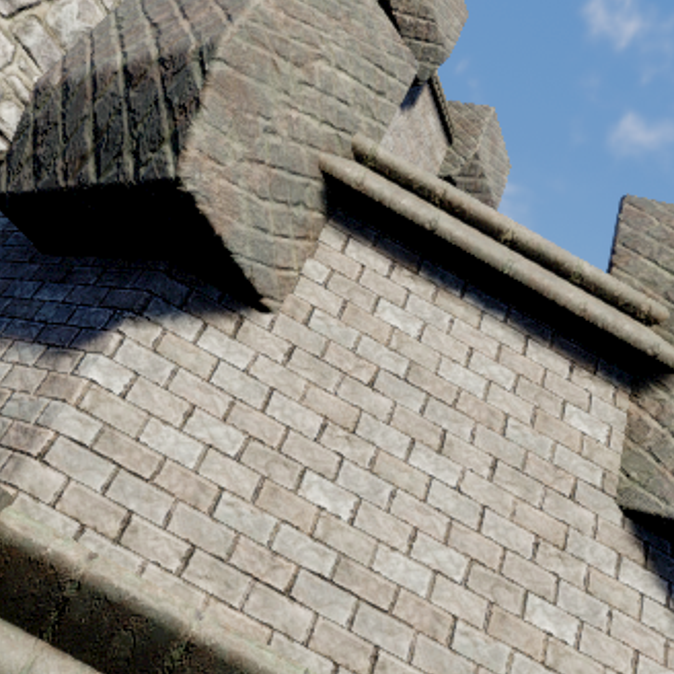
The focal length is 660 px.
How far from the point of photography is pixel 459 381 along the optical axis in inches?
131

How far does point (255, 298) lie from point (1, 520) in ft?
4.40

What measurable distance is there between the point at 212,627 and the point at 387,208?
2.06 m

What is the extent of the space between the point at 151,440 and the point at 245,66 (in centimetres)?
165

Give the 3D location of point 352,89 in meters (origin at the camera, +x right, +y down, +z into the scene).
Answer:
(0.08, -1.39, 3.56)

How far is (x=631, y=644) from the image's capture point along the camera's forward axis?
10.2ft

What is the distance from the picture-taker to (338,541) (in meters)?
2.82

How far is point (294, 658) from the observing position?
2.60m

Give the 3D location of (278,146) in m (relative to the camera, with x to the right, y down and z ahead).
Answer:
(-0.28, -0.91, 3.02)

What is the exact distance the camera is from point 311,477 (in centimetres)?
288

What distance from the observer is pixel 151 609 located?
247 cm

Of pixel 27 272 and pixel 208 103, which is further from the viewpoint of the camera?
pixel 27 272

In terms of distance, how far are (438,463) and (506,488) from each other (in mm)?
348

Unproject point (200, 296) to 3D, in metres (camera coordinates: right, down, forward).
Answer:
(-0.64, -0.20, 3.02)

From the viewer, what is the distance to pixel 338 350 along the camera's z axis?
316 centimetres

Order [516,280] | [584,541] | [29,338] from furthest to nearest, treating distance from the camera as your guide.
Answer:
1. [516,280]
2. [584,541]
3. [29,338]

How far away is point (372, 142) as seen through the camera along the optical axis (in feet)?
12.0

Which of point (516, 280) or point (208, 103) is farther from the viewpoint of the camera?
point (516, 280)

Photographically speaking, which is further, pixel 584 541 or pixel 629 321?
pixel 629 321

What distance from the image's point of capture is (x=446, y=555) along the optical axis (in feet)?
9.73

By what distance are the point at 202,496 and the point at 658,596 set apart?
7.02 feet

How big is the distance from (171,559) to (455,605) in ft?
3.89

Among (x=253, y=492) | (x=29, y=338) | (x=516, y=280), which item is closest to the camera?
(x=253, y=492)
